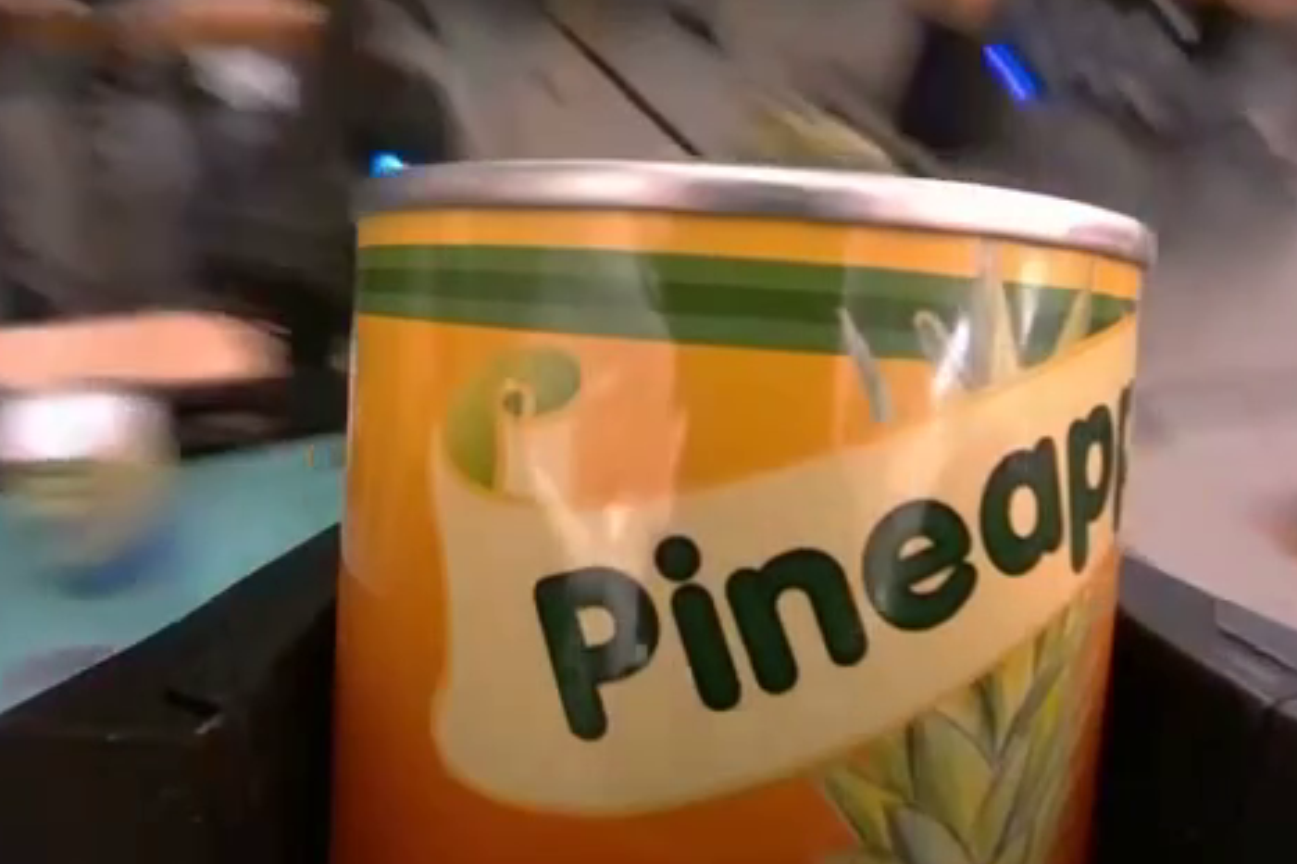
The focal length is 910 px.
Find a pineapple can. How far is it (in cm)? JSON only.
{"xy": [740, 529], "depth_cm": 5.9}
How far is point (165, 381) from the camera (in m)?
0.585
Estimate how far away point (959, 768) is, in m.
0.061
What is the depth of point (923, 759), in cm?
6.0
